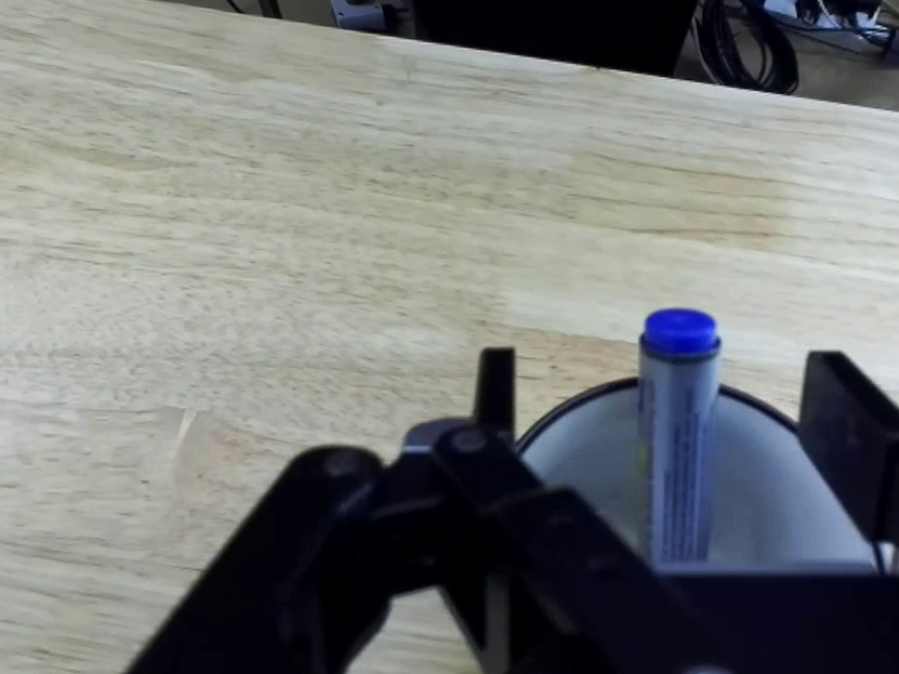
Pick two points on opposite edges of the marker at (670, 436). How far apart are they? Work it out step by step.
Actual span: about 1.6 cm
Endpoints: (638, 436), (711, 438)
Span in pixels = sqrt((711 - 638)^2 + (438 - 436)^2) = 73 px
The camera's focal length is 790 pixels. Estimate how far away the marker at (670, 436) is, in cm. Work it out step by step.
Distance = focal length * actual span / span in pixels = 790 * 1.6 / 73 = 17.3 cm
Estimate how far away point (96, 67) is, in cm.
34.4
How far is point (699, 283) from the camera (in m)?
0.316
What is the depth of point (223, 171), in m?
0.324
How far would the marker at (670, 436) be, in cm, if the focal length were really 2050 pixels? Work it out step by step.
Distance = focal length * actual span / span in pixels = 2050 * 1.6 / 73 = 44.9 cm
